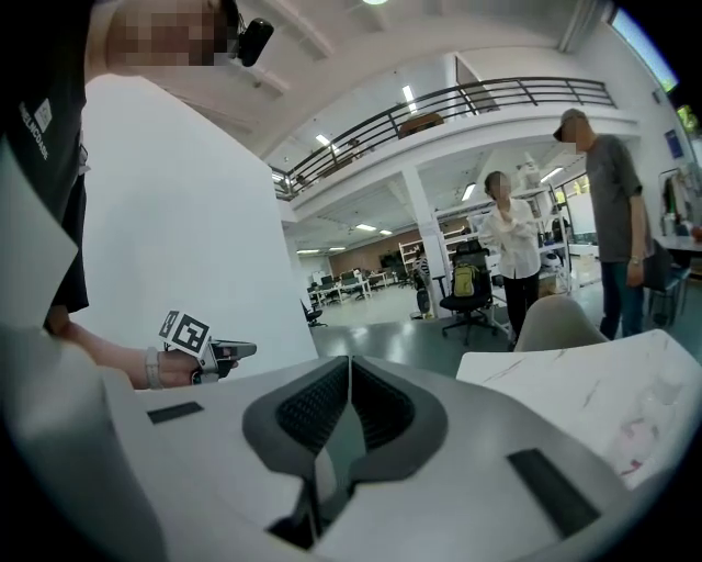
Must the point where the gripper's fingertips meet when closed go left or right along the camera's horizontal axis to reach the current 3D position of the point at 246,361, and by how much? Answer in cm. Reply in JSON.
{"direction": "left", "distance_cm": 55.2}

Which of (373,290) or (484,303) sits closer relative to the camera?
(484,303)

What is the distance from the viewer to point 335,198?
8.786 feet

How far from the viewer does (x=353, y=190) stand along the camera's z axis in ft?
8.23

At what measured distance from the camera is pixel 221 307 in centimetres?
67.8

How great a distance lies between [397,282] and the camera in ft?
17.09

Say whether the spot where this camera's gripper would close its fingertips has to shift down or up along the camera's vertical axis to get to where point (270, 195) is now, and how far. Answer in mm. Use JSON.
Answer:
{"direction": "up", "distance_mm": 639}

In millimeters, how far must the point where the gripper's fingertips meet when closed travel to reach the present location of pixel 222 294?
874

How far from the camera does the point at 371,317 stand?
338.7cm

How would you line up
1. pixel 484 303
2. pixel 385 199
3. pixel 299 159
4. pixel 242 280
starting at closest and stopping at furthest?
pixel 242 280 < pixel 484 303 < pixel 385 199 < pixel 299 159

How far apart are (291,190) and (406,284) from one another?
419.7 centimetres

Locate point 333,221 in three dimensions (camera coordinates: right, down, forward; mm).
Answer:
(-501, -1466, 4237)

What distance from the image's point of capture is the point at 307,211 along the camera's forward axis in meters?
2.98

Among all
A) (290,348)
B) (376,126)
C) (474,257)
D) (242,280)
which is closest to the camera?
(242,280)

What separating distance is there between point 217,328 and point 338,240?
4.68 m

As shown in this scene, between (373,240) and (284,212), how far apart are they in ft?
10.46

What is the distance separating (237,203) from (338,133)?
534.0cm

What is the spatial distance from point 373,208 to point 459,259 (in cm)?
276.4

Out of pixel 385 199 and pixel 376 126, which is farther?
pixel 385 199

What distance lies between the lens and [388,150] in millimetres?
2054

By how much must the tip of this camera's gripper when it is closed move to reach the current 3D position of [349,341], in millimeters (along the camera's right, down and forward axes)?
(-48, 966, 2348)

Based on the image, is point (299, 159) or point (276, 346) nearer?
point (276, 346)

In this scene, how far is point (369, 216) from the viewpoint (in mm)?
4605

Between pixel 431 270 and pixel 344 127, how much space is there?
16.556 ft

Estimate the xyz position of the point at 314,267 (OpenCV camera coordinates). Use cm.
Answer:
(-122.8, -28.8, 515.1)

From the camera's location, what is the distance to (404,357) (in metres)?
1.67

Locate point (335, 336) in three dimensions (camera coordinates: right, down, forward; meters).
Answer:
(-0.314, 1.063, 2.805)
